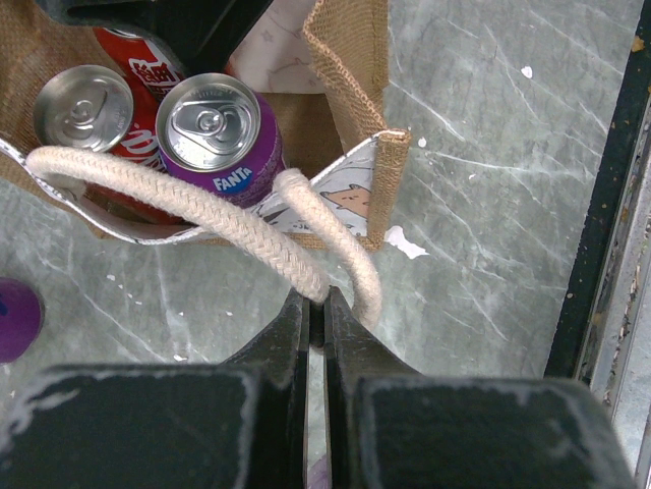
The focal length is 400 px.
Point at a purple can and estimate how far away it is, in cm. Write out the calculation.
Position in the image: (220, 143)
Edge pixels: (159, 106), (284, 164)
Span in pixels = sqrt((284 - 159)^2 + (164 - 106)^2) = 138 px
True span: about 7.2 cm
Distance from the camera = focal length * true span / span in pixels = 400 * 7.2 / 138 = 20.9 cm
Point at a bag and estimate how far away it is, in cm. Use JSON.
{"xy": [344, 31], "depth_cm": 18.7}
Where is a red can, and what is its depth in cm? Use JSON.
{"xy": [136, 55], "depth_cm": 20.2}
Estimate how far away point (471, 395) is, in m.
0.035
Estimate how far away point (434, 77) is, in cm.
32.4
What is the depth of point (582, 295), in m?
0.292
